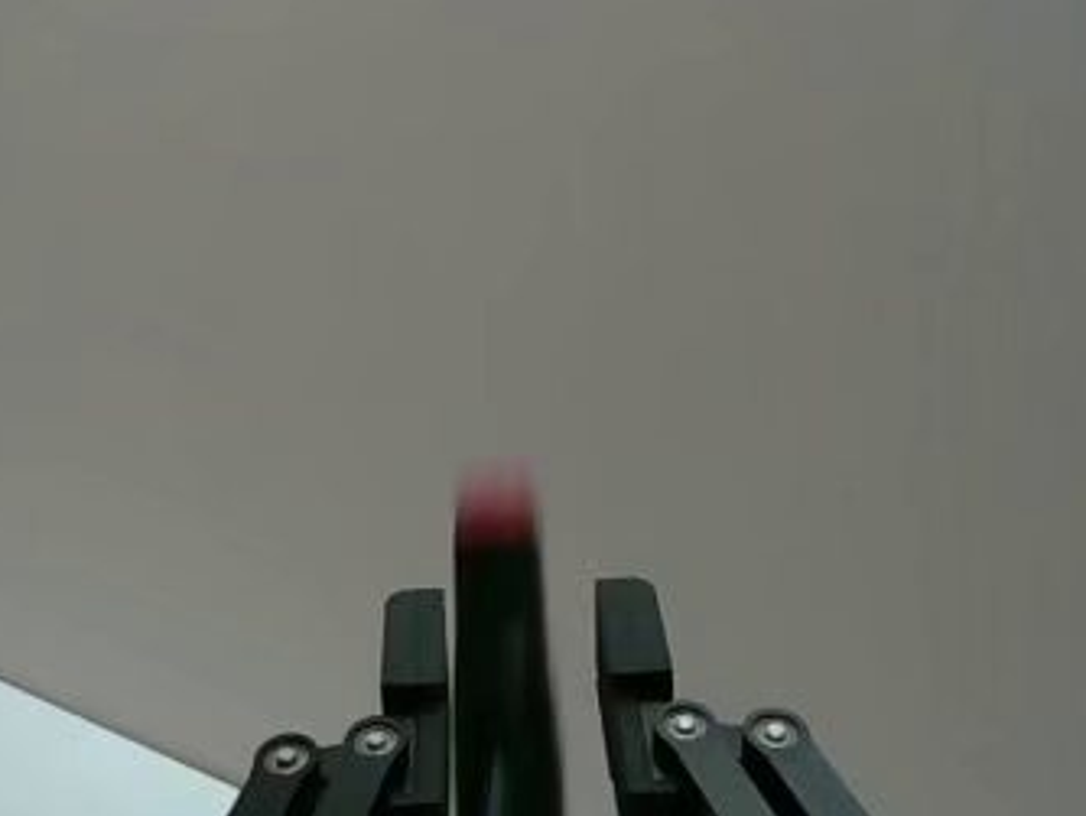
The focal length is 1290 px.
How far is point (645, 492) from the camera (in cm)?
40.0
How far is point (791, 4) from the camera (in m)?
0.359
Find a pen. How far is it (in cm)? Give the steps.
Position in the image: (499, 655)
Edges: (452, 683), (550, 679)
Size in the image = sqrt((550 - 452)^2 + (683 - 679)^2) = 98 px
True size ≈ 1.2 cm
Distance = focal length * true size / size in the image = 1290 * 1.2 / 98 = 15.8 cm
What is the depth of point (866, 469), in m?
0.363
